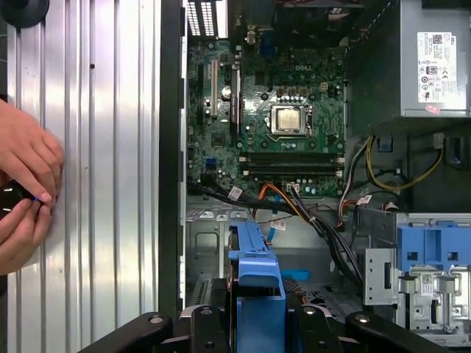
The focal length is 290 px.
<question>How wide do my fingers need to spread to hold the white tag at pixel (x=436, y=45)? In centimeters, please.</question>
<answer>4.1</answer>
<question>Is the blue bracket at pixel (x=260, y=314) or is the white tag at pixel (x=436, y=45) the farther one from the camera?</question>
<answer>white tag</answer>
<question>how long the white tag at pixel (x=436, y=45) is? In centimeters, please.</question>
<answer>7.7</answer>
